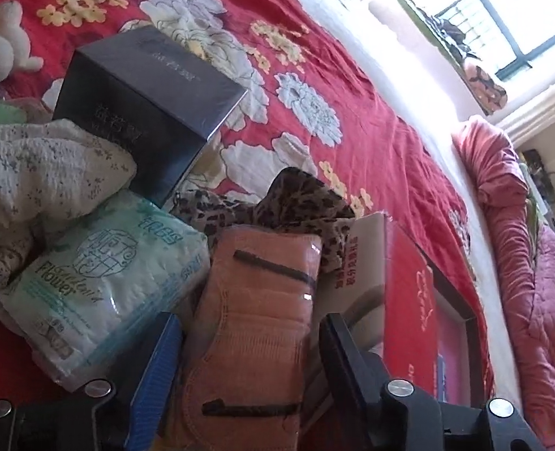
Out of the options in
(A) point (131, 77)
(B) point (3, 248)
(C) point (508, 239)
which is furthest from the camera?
(C) point (508, 239)

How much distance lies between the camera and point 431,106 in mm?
1111

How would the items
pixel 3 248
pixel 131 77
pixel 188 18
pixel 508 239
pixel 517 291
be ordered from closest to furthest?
pixel 3 248, pixel 131 77, pixel 188 18, pixel 517 291, pixel 508 239

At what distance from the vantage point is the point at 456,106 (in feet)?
8.612

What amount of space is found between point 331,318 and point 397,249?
2.58 inches

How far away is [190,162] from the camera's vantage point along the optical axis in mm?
142

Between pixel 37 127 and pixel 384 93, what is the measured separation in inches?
27.93

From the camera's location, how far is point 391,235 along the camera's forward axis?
0.158 meters

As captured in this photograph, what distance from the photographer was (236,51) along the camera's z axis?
327 mm

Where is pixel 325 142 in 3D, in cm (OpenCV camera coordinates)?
(5.0, -8.7, 35.7)

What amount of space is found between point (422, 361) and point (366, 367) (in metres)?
0.067

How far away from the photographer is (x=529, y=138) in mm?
2603

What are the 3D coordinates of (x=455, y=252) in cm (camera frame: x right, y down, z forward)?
(25.7, 3.8, 45.8)

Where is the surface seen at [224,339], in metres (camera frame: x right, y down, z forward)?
(-0.017, 0.037, 0.107)

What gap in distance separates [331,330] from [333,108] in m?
0.386

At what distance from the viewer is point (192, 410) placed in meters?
0.094

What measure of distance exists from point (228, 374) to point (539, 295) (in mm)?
906

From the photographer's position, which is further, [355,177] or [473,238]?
[473,238]

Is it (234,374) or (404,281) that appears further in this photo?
(404,281)

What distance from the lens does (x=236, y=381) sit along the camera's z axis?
0.101m

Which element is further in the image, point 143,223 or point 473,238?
point 473,238

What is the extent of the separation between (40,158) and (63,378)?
0.240 feet

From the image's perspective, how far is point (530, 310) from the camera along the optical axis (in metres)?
0.637
